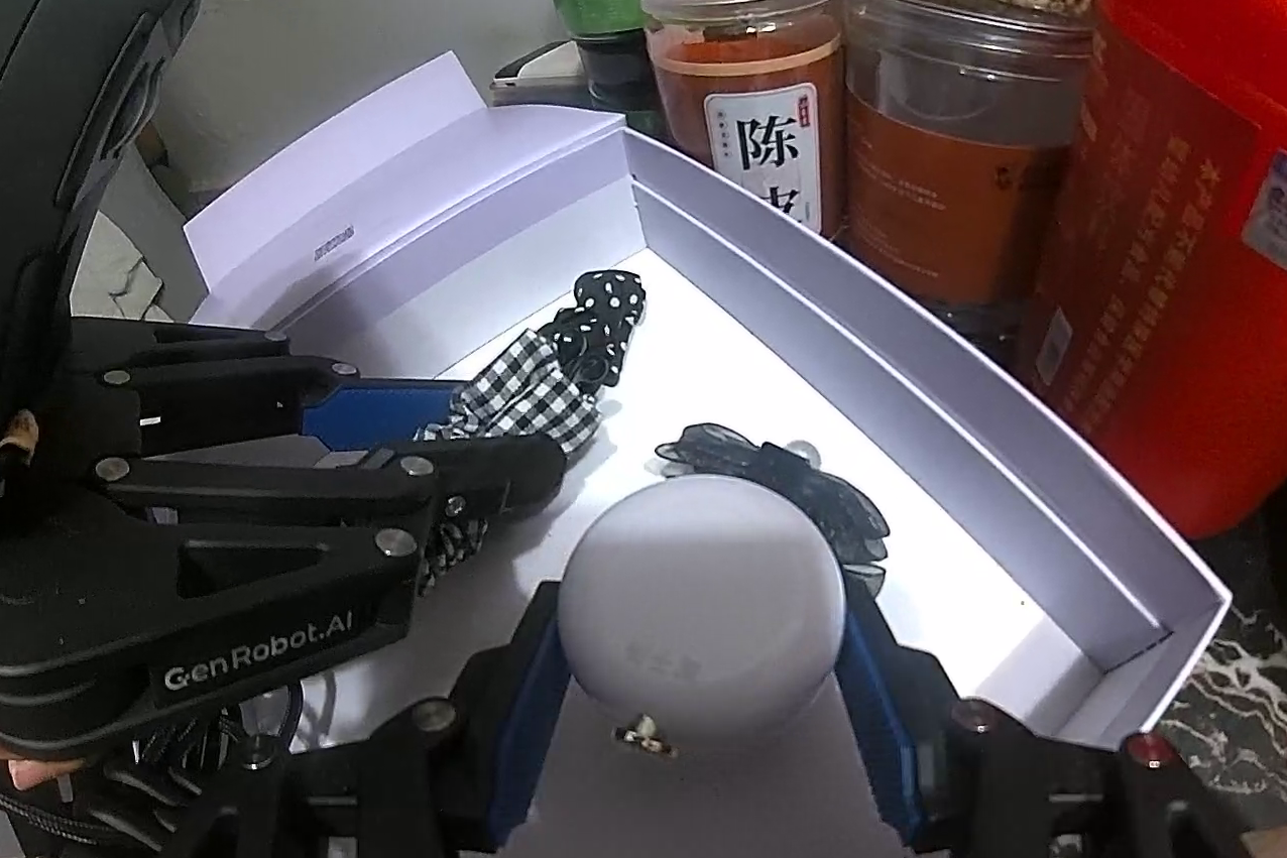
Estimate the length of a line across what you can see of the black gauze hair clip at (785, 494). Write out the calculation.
Real span ≈ 6.0 cm
Edges: (681, 434), (887, 553)
Span in the image = √((887 − 681)² + (553 − 434)²) = 238 px
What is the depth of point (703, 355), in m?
0.202
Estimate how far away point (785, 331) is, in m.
0.184
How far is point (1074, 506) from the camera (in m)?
0.113
